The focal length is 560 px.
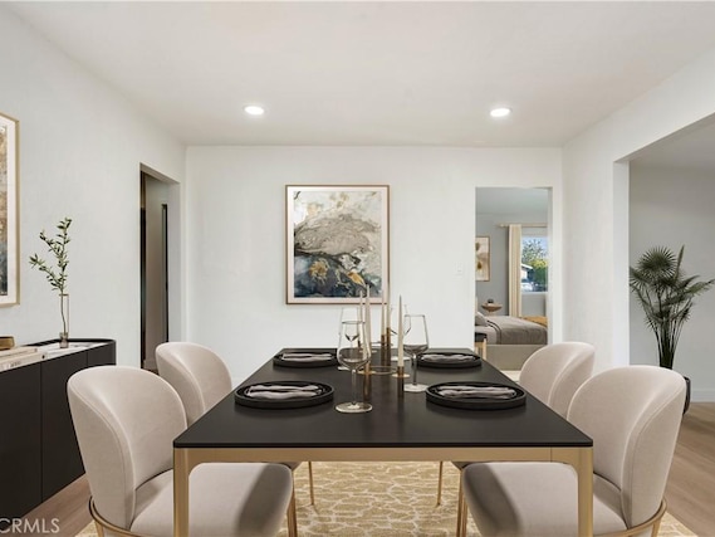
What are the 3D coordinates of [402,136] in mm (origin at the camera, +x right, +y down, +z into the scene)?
(436, -1267, 5346)

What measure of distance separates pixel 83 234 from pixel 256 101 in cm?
160

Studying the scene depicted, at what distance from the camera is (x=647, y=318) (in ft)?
17.8

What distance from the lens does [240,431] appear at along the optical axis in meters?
1.40

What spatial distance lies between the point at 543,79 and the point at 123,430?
11.2 feet

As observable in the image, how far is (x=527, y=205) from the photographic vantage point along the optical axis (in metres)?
9.93

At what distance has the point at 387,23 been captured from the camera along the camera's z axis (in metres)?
2.91

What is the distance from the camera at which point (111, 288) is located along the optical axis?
3937mm

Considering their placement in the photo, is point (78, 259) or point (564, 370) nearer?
point (564, 370)

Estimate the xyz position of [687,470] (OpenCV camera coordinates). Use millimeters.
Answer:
(2041, 1249, 3391)

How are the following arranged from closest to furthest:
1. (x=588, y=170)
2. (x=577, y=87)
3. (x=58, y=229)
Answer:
(x=58, y=229) < (x=577, y=87) < (x=588, y=170)

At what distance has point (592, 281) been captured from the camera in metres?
4.94

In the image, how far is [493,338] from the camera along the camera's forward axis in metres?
7.05

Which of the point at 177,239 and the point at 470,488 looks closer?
the point at 470,488

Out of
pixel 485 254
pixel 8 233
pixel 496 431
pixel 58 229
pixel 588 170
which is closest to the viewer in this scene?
pixel 496 431

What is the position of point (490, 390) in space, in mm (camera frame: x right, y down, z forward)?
(430, 393, 1787)

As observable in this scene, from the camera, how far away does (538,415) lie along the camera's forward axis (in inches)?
60.7

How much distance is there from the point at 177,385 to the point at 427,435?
50.0 inches

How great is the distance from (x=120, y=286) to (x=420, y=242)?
9.71 ft

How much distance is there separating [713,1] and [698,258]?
3.67m

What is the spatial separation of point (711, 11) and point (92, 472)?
330 cm

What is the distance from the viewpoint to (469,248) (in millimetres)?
5799
